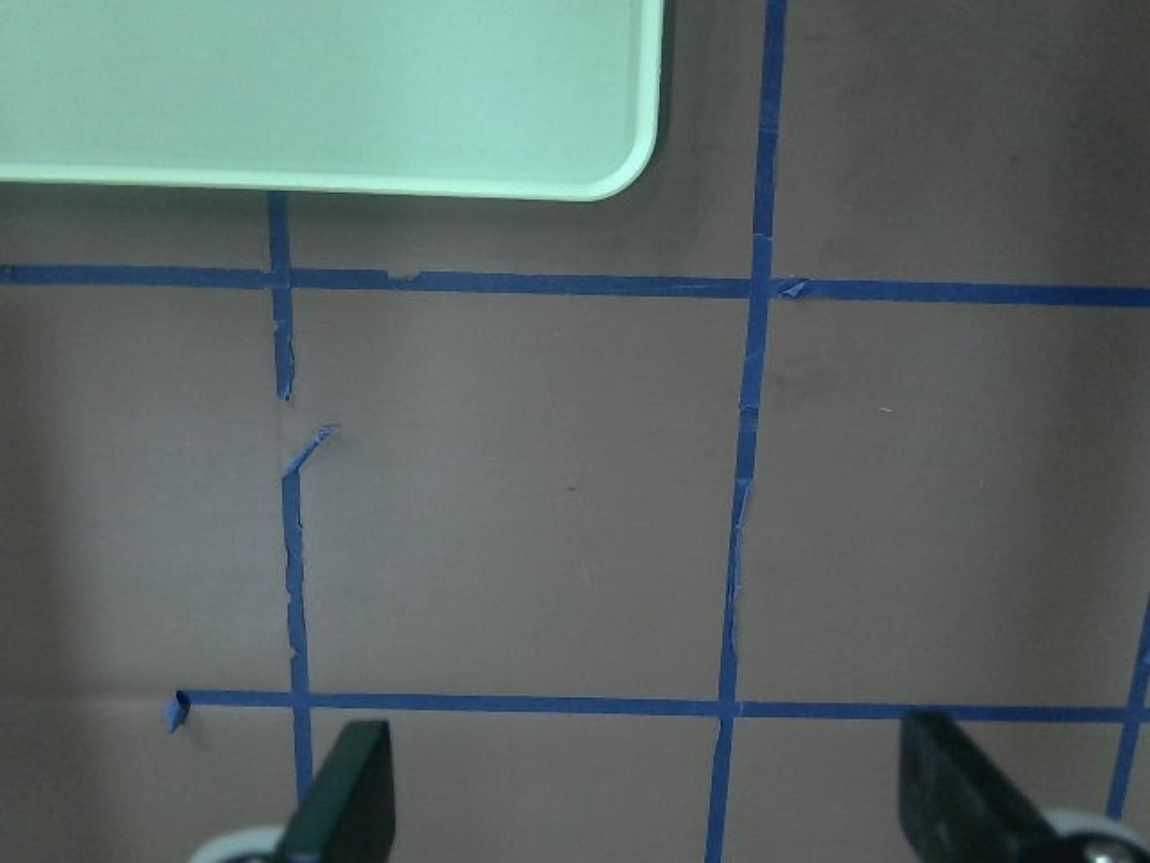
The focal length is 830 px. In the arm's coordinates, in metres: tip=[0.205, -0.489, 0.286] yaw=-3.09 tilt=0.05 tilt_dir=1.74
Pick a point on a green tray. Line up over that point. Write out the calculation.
Green tray: at (405, 97)
Where the gripper would land: (601, 457)
Offset right in the picture ≈ -0.092 m
Offset up in the picture ≈ 0.182 m
Picture right, in the arm's axes = (cos(yaw), sin(yaw)) = (cos(-3.09), sin(-3.09)) = (-0.999, -0.052)
Picture up, in the arm's axes = (-sin(yaw), cos(yaw)) = (0.052, -0.999)
Move = offset right × picture right + offset up × picture up = -0.092 × (-0.999, -0.052) + 0.182 × (0.052, -0.999) = (0.101, -0.177) m
New position = tip + move = (0.205, -0.489) + (0.101, -0.177) = (0.306, -0.666) m
Length of the move = √(0.101² + (-0.177)²) = 0.204 m
Lined up before moving (within 0.02 m)? 0.204 ≥ 0.02, so no
